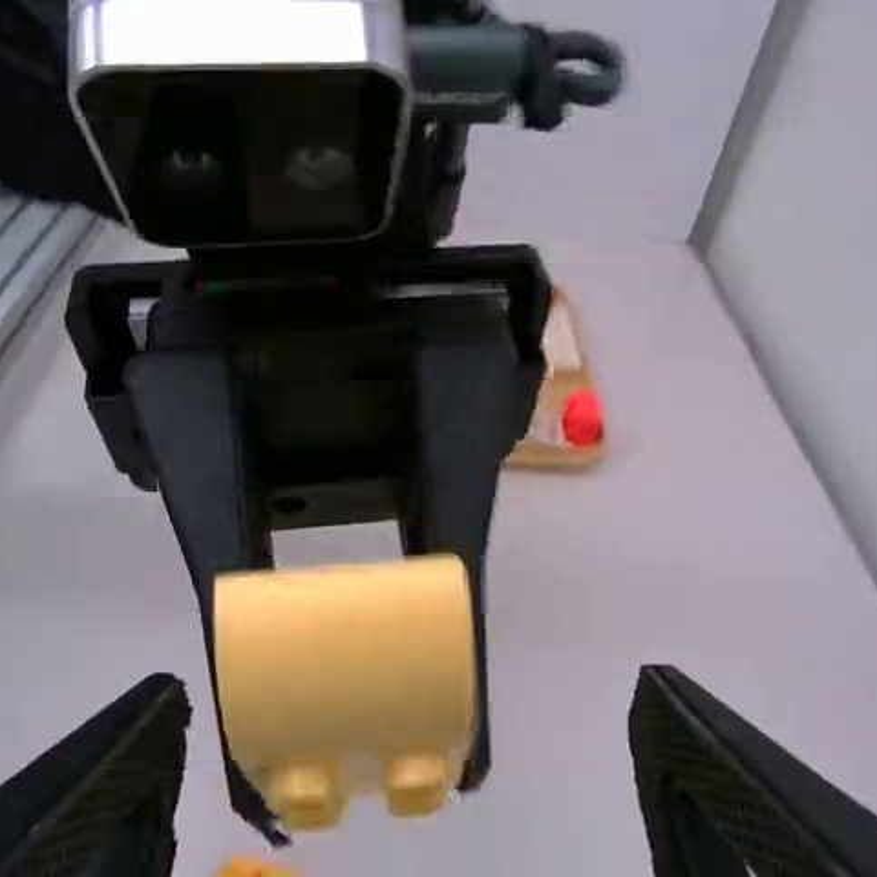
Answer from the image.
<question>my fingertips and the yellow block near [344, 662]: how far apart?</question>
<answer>0.014 m</answer>
